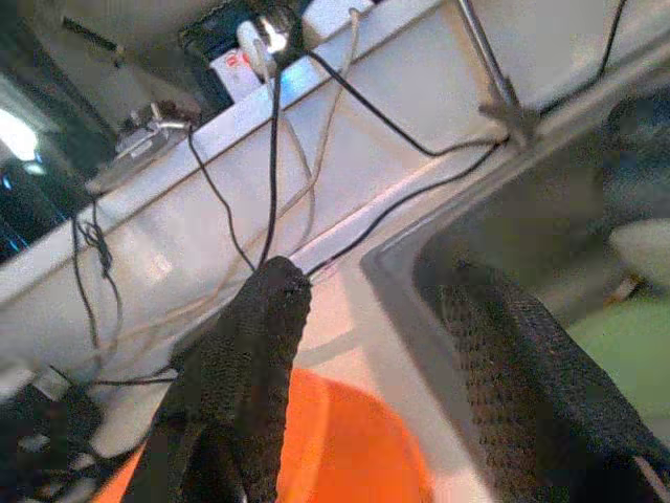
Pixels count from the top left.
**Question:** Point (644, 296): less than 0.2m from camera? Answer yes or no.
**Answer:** no

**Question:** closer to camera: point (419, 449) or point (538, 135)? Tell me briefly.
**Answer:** Point (419, 449) is closest.

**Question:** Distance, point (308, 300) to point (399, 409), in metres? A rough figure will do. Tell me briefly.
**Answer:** Roughly 0.21m.

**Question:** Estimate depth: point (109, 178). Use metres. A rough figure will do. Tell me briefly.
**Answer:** Roughly 0.48m.

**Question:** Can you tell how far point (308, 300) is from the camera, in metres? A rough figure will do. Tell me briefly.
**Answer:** Its depth is about 0.10m.

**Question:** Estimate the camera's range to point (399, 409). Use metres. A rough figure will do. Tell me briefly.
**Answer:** It's roughly 0.28m from the lens.

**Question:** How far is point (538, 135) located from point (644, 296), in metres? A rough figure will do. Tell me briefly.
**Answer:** Somewhere around 0.23m.

